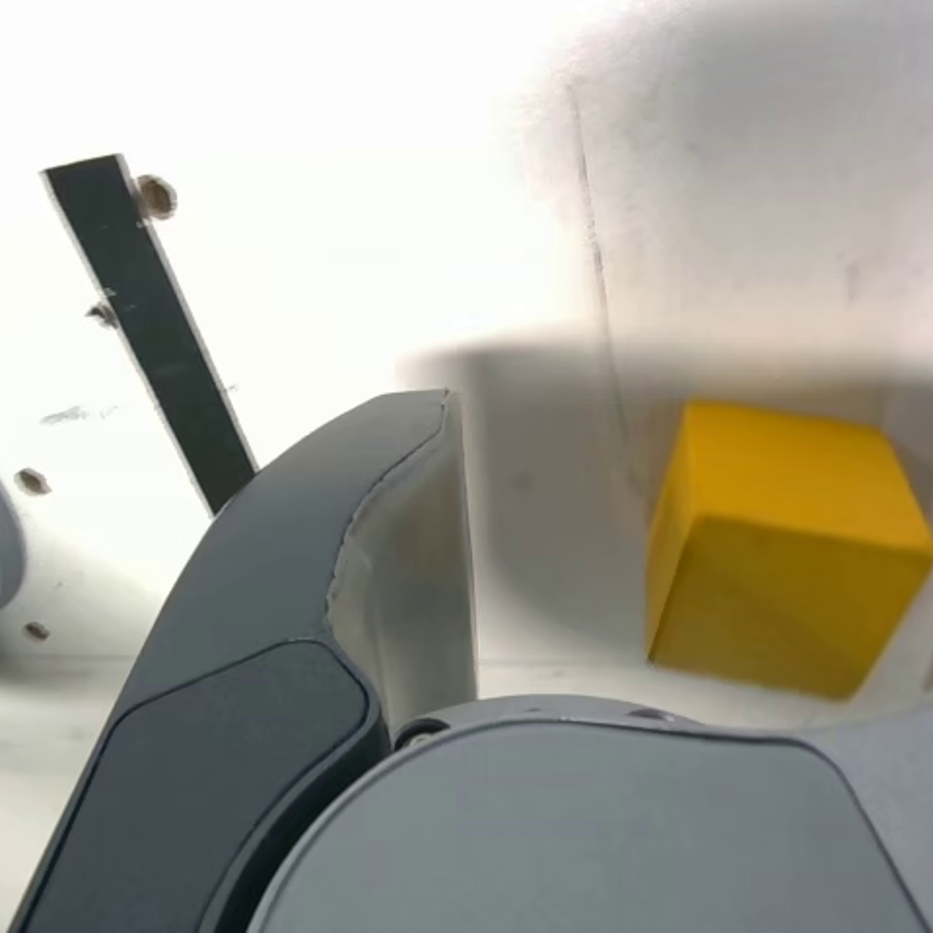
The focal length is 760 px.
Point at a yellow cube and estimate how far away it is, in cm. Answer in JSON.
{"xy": [792, 545], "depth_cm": 12.6}
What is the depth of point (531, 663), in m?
0.22
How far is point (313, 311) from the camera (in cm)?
16.6
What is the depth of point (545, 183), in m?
0.14
